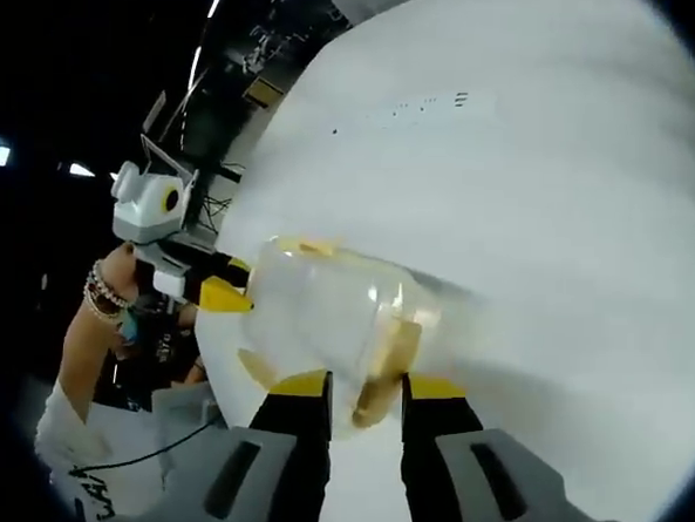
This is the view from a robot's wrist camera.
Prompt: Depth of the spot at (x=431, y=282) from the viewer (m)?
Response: 0.183 m.

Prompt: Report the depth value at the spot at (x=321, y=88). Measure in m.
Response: 0.500 m.

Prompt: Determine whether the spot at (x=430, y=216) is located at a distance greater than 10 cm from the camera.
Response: Yep.

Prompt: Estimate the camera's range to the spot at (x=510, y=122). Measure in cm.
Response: 16.0 cm.

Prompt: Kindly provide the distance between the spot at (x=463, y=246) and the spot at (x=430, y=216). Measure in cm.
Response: 4.2 cm.

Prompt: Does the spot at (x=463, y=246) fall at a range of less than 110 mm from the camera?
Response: Nope.

